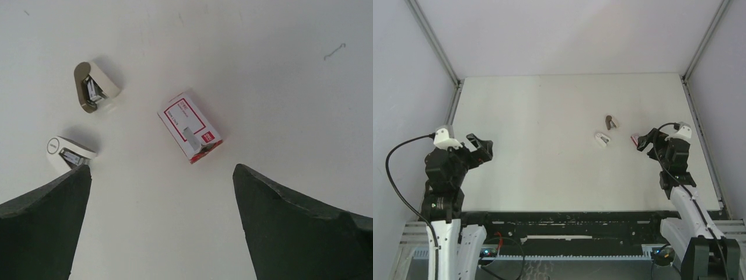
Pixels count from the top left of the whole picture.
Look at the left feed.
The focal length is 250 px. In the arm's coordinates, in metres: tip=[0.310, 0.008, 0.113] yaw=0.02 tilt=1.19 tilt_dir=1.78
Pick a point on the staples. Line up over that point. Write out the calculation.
Staples: pixel (188, 135)
Where the gripper would land: (209, 183)
Offset right in the image ≈ -0.015 m
Offset up in the image ≈ 0.047 m
Image right, in the arm's axes = (cos(yaw), sin(yaw)) = (cos(0.02), sin(0.02)) = (1.000, 0.020)
Image up, in the arm's axes = (-sin(yaw), cos(yaw)) = (-0.020, 1.000)
Move = offset right * image right + offset up * image up = -0.015 * (1.000, 0.020) + 0.047 * (-0.020, 1.000) = (-0.016, 0.047) m
Target = tip + move = (0.310, 0.008) + (-0.016, 0.047) = (0.294, 0.055) m
Length of the move = sqrt((-0.016)^2 + 0.047^2) = 0.050 m
Lined up to begin with (within 0.02 m)? 0.050 >= 0.02, so no
